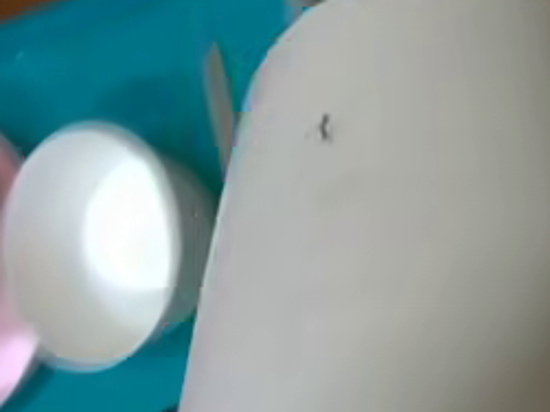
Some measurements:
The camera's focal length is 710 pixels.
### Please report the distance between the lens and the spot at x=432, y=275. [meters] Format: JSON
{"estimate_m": 0.072}

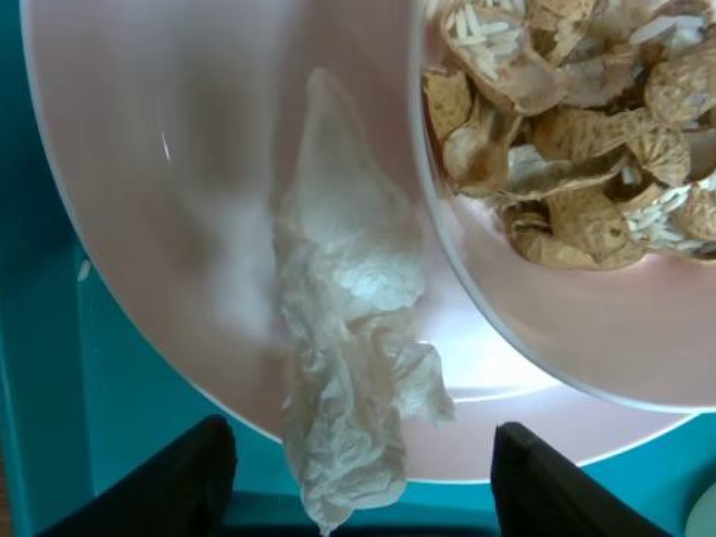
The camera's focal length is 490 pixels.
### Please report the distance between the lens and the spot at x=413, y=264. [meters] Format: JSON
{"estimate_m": 0.108}

